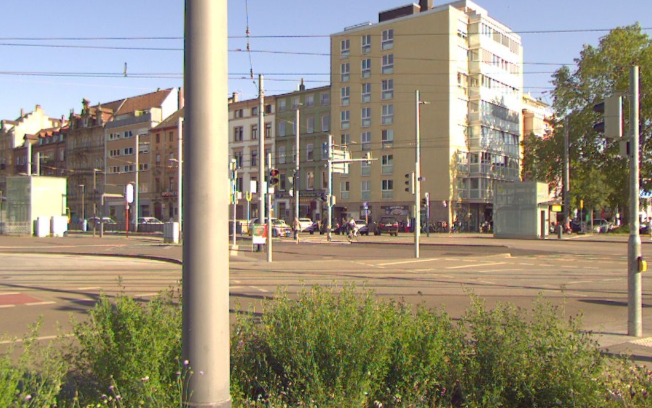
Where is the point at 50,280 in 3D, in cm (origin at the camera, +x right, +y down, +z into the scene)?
(-621, 165, 1324)

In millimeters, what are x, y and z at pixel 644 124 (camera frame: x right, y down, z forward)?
(32344, -7784, 63733)

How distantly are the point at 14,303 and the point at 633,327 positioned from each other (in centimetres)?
947

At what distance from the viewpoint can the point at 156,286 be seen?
4.42 m

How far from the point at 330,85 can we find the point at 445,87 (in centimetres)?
1520

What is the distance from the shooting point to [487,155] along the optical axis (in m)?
69.0

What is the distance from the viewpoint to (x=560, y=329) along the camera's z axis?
8481 millimetres

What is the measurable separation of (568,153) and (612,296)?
53289 mm

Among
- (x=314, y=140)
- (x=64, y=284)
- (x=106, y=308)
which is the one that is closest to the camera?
(x=106, y=308)

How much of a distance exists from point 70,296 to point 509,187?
1647 inches

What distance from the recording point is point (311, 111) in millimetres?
75072

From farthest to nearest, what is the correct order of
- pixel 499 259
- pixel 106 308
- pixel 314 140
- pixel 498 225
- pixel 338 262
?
pixel 314 140 → pixel 498 225 → pixel 499 259 → pixel 338 262 → pixel 106 308

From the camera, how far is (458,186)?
66.4 m

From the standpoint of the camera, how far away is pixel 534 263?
19.4 meters

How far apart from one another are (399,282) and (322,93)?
6517 cm

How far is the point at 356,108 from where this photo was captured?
70.8 metres

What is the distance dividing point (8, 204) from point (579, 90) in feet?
185

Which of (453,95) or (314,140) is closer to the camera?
(453,95)

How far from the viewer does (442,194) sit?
64.0 m

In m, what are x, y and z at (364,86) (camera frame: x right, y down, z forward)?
(4.45, -13.43, 72.33)

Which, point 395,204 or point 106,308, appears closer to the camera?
point 106,308

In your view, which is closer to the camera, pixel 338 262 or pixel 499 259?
pixel 338 262

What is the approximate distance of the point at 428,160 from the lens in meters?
65.1
